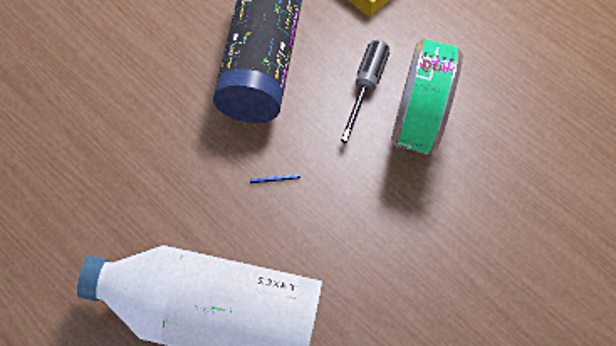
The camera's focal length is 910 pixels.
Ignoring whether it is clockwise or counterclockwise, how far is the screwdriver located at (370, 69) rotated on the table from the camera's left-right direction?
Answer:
Approx. 71 deg.
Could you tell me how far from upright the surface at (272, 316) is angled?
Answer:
Approx. 75 deg.
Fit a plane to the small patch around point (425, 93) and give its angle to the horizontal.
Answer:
Approx. 31 deg.
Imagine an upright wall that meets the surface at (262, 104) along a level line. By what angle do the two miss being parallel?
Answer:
Approx. 0 deg.
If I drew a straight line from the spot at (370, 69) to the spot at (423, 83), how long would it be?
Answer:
Approx. 8.8 centimeters.
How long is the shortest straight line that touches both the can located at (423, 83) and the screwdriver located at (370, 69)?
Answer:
Approx. 2.1 centimeters.
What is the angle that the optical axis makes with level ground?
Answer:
Approx. 62 deg.
